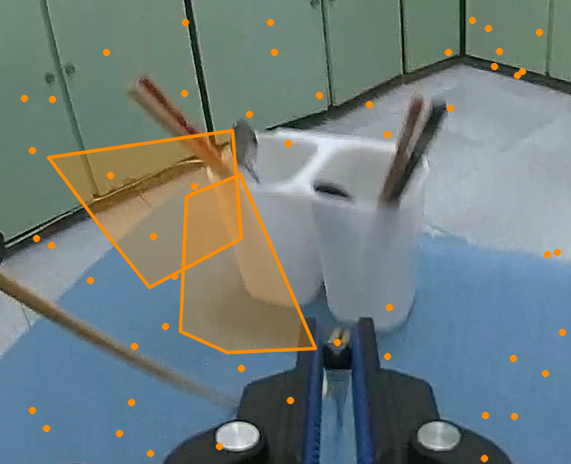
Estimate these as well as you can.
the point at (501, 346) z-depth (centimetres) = 36
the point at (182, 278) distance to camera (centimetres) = 48
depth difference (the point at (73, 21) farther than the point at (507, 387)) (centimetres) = 95
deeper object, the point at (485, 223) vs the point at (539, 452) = point at (485, 223)
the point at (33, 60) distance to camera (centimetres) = 126
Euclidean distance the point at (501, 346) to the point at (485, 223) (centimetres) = 101
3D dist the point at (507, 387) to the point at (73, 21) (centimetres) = 138
